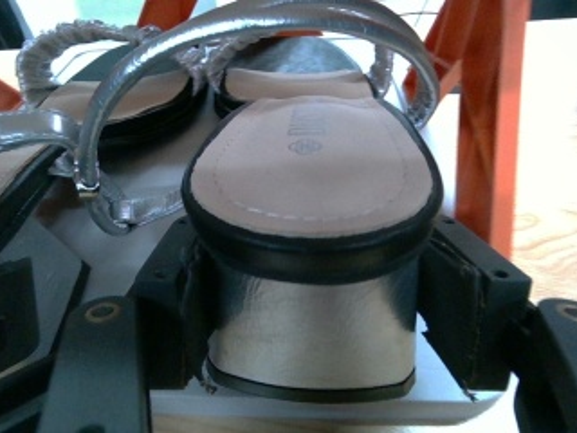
### If you measured straight from the surface at (202, 112) to the surface at (228, 56) with a ruler, what would you get?
a: 3.7 cm
b: 2.0 cm
a

### Guess how far the surface at (228, 56) is from the lens.
a: 22.4 cm
b: 11.9 cm
a

### which is deeper the surface at (202, 112) or the surface at (208, 332)
a: the surface at (208, 332)
b: the surface at (202, 112)
b

### Along the viewing direction, how far away is the surface at (231, 24)?
a: 3.5 cm
b: 7.0 cm
b

